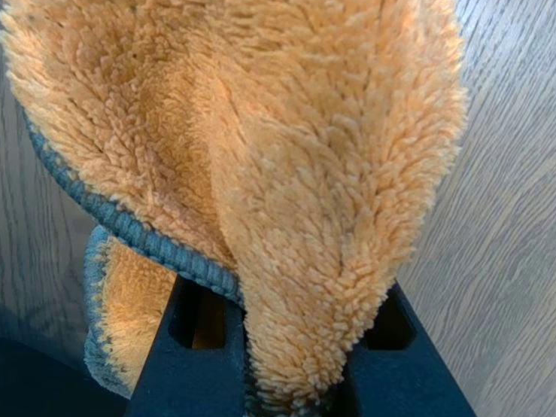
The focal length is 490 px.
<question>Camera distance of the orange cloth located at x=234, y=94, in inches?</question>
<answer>2.7</answer>
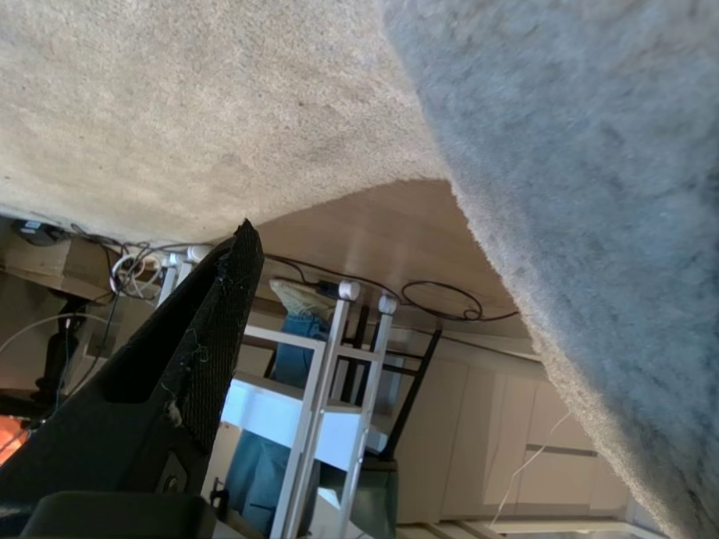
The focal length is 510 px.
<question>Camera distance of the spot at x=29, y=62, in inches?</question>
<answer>15.2</answer>
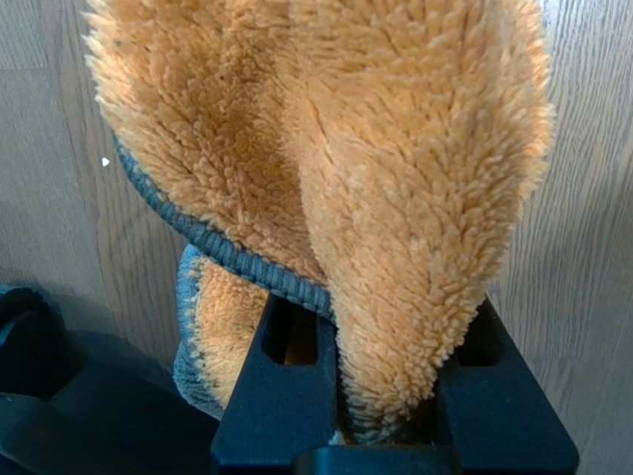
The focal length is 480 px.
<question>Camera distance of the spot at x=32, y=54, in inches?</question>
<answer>15.8</answer>
